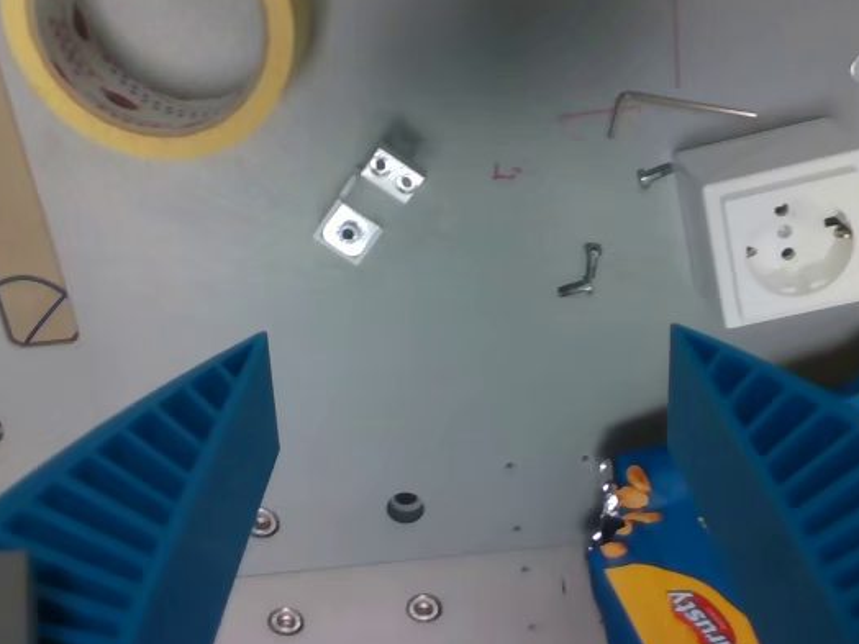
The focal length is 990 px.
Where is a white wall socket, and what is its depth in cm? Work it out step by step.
Position in the image: (779, 213)
Endpoints: (764, 132), (801, 312)
Apparent size = √((801 - 764)² + (312 - 132)²) = 184 px
True size ≈ 7.4 cm
Distance from the camera = focal length × true size / apparent size = 990 × 7.4 / 184 = 39.8 cm
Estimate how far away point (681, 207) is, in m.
0.42
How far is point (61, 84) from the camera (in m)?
0.35
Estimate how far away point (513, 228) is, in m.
0.42
